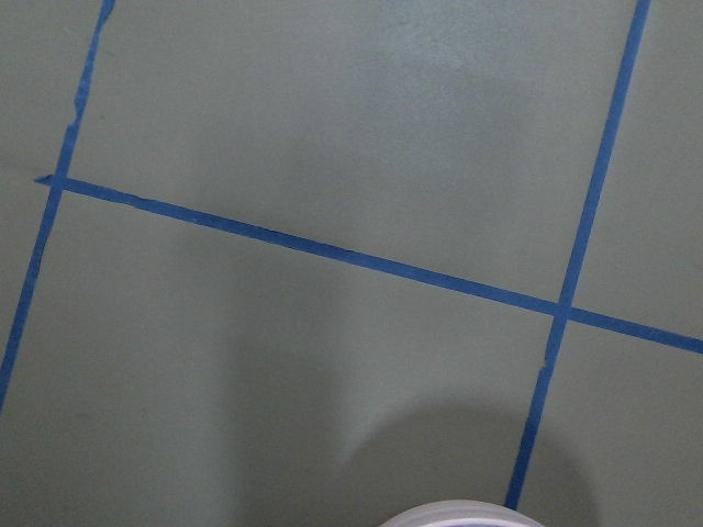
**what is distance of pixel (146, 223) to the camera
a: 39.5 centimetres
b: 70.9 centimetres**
a

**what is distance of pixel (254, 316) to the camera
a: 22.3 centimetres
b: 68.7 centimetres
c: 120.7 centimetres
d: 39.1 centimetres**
d

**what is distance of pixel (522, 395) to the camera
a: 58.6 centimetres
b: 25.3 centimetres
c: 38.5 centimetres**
c

